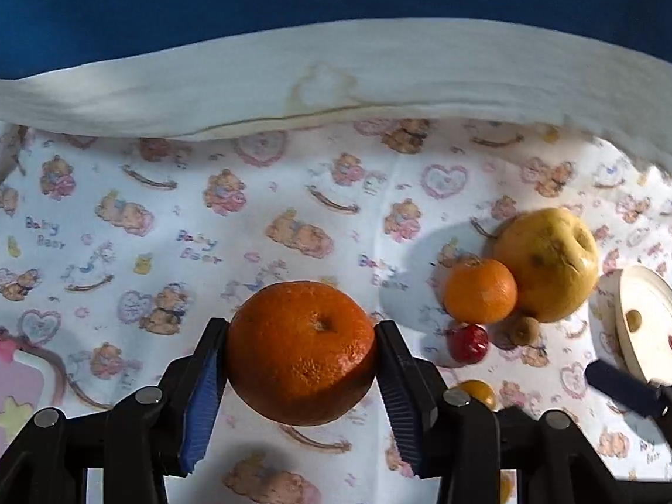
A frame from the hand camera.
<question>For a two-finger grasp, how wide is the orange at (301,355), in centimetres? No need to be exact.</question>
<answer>approx. 5cm</answer>
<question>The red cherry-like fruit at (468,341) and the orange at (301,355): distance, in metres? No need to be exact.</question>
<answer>approx. 0.15m</answer>
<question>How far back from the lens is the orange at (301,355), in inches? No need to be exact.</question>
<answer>approx. 4in</answer>
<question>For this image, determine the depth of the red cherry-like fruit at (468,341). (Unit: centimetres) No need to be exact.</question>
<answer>approx. 20cm</answer>
